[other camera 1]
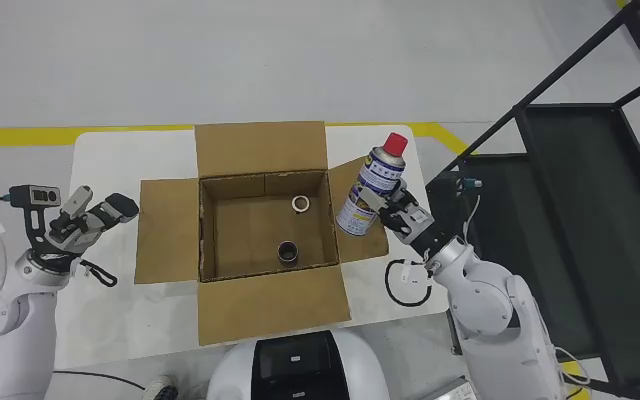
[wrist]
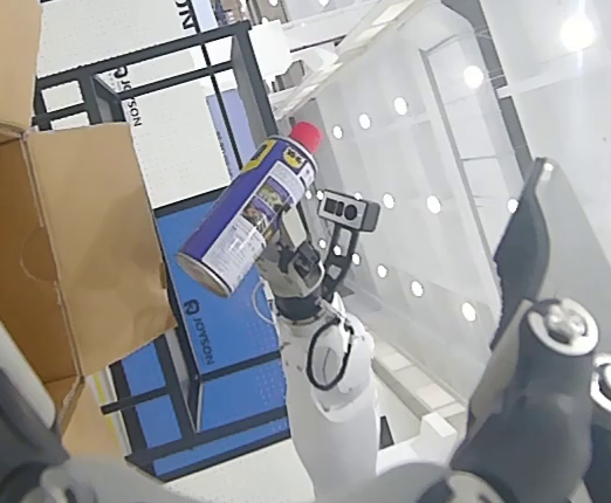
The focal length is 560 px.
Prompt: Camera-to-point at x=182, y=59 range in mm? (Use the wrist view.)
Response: Around 3169 mm

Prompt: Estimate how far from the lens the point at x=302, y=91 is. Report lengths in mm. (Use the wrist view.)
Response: Around 6555 mm

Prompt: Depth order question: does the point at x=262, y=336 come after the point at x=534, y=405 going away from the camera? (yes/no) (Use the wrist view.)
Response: Yes

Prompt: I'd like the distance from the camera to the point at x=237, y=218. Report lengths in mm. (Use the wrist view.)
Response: Around 516 mm

